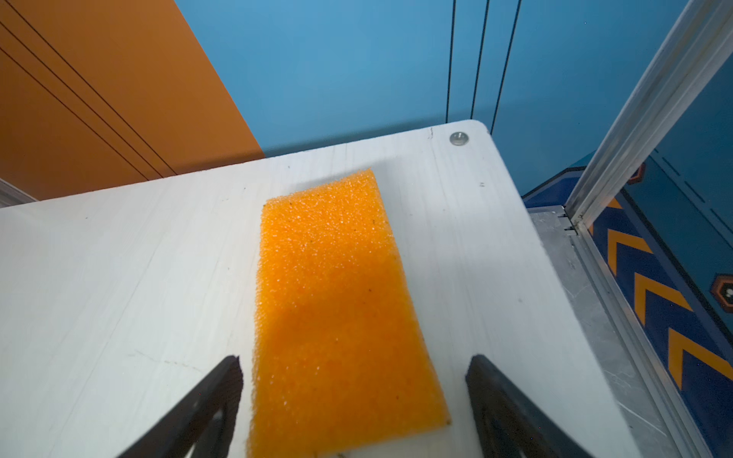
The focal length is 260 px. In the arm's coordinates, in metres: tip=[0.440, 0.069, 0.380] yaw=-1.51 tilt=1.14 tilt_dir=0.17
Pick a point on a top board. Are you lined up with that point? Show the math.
Top board: at (475, 283)
Spot straight below the gripper: (355, 368)
Offset right in the image ≈ 0.054 m
Offset up in the image ≈ 0.034 m
Image right, in the arm's axes = (cos(yaw), sin(yaw)) = (cos(-1.51), sin(-1.51)) = (0.061, -0.998)
Image up, in the arm's axes = (-sin(yaw), cos(yaw)) = (0.998, 0.061)
Move = offset right × image right + offset up × image up = 0.054 × (0.061, -0.998) + 0.034 × (0.998, 0.061) = (0.037, -0.052) m
New position = tip + move = (0.440, 0.069) + (0.037, -0.052) = (0.477, 0.017) m
Length of the move = √(0.037² + (-0.052)²) = 0.064 m
Lined up (within 0.02 m)? 0.064 ≥ 0.02, so no
